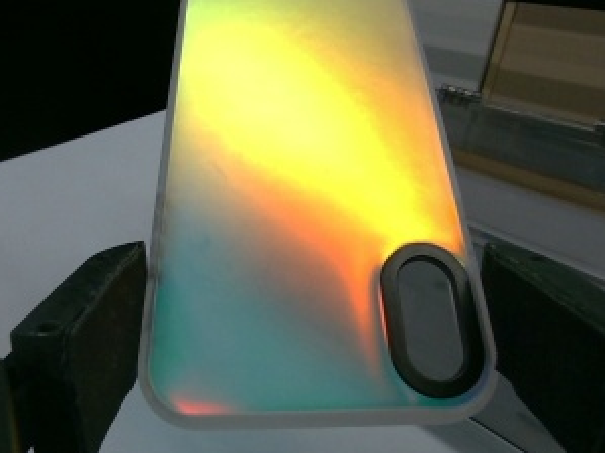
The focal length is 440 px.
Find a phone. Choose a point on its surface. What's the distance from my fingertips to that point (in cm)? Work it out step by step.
Where the fingertips would meet: pixel (309, 265), depth ≈ 11.2 cm
Phone: pixel (298, 336), depth ≈ 9.0 cm
Ahead = object depth - fingertip depth = 9.0 - 11.2 = -2.2 cm
Right of the fingertips ≈ -0.4 cm
Down from the fingertips ≈ 1.3 cm
Total distance = sqrt(ahead^2 + right^2 + down^2) = sqrt((-2.2)^2 + (-0.4)^2 + 1.3^2) = 2.6 cm
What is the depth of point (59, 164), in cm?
43.2
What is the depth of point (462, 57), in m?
1.292
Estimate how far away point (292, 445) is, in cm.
20.6
